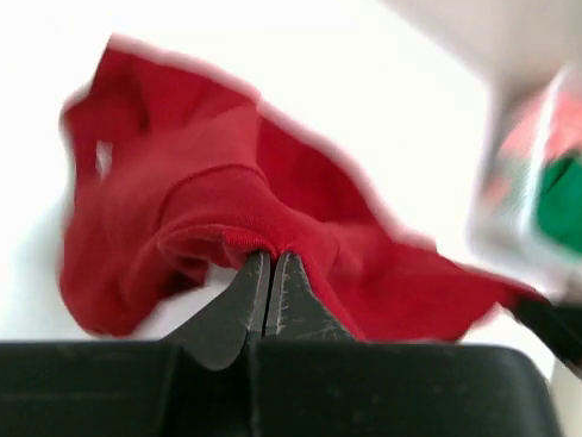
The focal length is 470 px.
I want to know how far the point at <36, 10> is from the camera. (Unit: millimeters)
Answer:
419
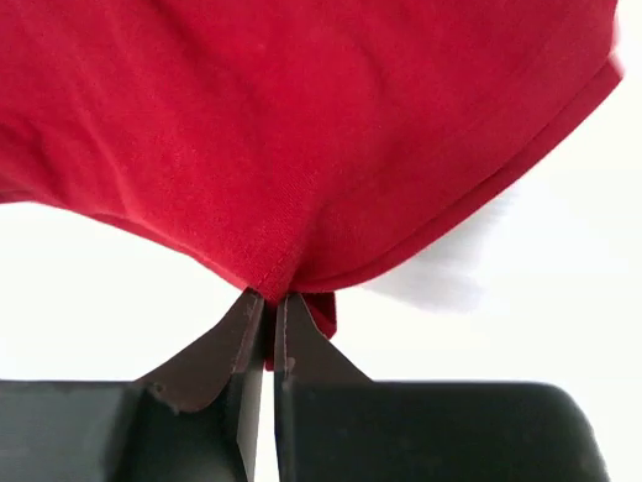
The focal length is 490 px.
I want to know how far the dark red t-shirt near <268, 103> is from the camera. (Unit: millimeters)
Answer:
232
